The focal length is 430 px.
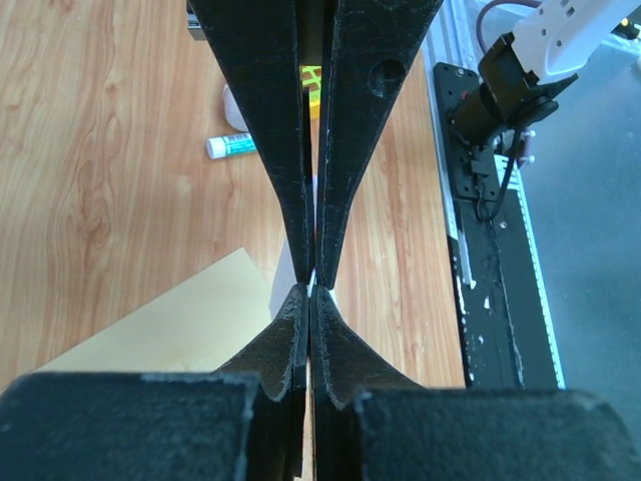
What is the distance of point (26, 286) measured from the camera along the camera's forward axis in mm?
331

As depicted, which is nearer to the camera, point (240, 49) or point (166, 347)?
point (240, 49)

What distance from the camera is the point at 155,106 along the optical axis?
1.380ft

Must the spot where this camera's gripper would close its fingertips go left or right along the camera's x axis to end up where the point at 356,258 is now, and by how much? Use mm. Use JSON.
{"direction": "right", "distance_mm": 40}

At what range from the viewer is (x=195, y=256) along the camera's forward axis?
1.272 ft

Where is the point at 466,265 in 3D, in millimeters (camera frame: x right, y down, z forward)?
(167, 28, 500)

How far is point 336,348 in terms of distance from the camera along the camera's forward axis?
0.090 metres

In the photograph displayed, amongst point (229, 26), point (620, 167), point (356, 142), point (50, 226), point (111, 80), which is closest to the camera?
point (229, 26)

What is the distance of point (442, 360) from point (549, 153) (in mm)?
363

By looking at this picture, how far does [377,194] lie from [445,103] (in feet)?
0.590

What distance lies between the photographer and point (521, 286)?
1.695 feet

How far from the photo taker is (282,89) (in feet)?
0.327

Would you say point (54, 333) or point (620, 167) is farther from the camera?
point (620, 167)

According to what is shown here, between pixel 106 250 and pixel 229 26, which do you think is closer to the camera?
pixel 229 26

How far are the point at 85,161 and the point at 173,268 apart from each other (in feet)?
0.404

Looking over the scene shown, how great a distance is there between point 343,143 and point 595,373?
0.550 metres

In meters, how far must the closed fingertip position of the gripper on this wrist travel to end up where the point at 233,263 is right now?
0.261

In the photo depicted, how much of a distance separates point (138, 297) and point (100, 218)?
0.076 m

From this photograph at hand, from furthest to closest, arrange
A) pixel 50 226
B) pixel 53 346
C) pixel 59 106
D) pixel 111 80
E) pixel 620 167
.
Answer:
pixel 620 167 → pixel 111 80 → pixel 59 106 → pixel 50 226 → pixel 53 346

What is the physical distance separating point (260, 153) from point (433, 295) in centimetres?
39.0

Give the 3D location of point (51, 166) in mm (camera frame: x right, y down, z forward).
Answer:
(-232, -63, 366)

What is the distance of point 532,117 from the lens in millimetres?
458

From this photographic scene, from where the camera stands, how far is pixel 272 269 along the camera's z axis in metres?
0.413

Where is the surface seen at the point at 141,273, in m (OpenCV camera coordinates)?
(-0.153, 0.028, 0.366)

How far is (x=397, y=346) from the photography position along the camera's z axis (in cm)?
43.3

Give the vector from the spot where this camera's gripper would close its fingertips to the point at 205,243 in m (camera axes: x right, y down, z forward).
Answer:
(-0.101, -0.016, 0.246)

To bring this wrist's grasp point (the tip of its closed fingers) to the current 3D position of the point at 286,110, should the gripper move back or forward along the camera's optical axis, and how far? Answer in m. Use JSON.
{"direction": "back", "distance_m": 0.045}
